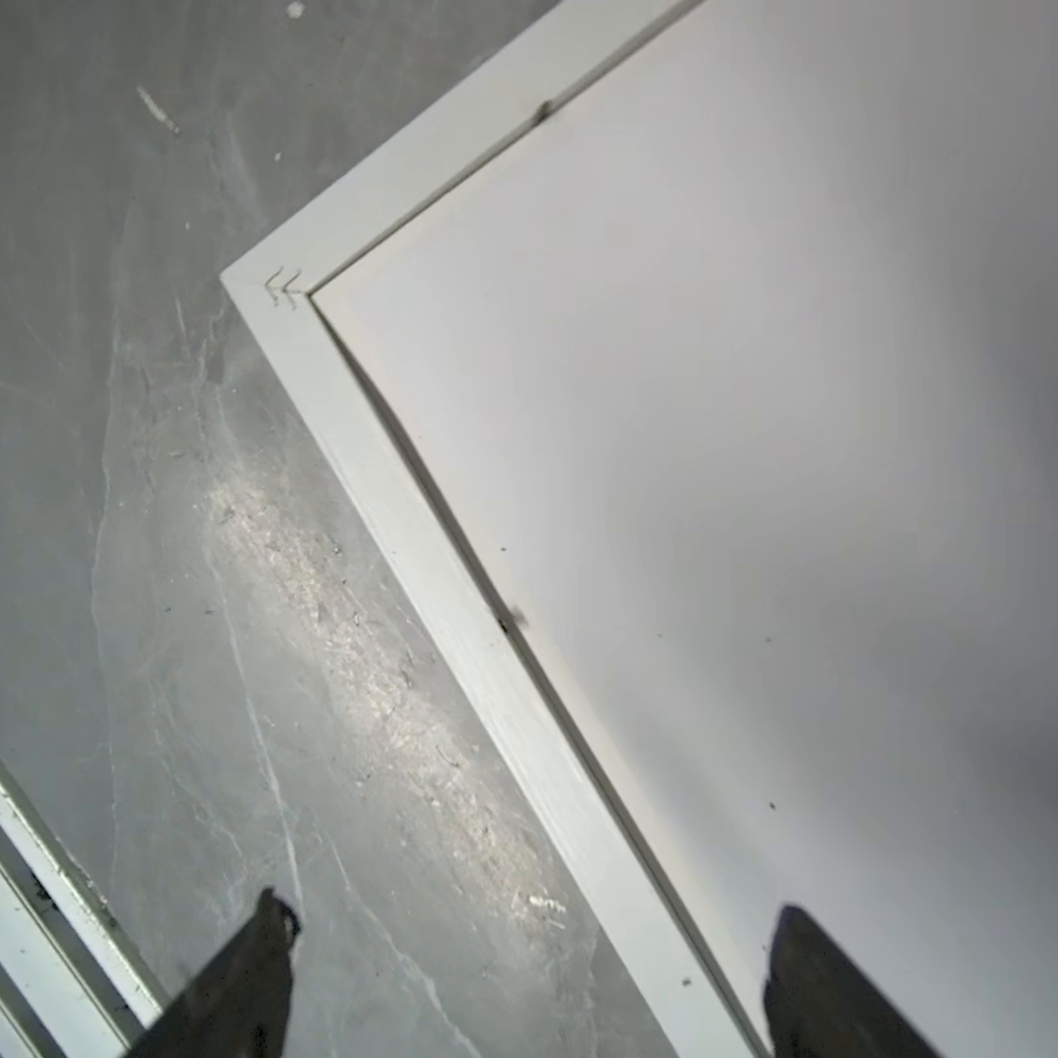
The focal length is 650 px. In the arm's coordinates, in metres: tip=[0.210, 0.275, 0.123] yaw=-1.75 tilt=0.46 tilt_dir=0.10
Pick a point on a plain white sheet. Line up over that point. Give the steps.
Plain white sheet: at (913, 509)
Where the gripper would land: (560, 740)
Gap right in the image ~ 0.096 m
Gap up in the image ~ 0.063 m
Image right, in the arm's axes = (cos(yaw), sin(yaw)) = (cos(-1.75), sin(-1.75)) = (-0.178, -0.984)
Image up, in the arm's axes = (-sin(yaw), cos(yaw)) = (0.984, -0.178)
Move = gap right * image right + gap up * image up = 0.096 * (-0.178, -0.984) + 0.063 * (0.984, -0.178) = (0.045, -0.106) m
Goal = tip + move = (0.210, 0.275) + (0.045, -0.106) = (0.255, 0.169) m
Length of the move = sqrt(0.045**2 + (-0.106)**2) = 0.115 m
Lined up before the move (within 0.02 m)? 0.115 >= 0.02, so no
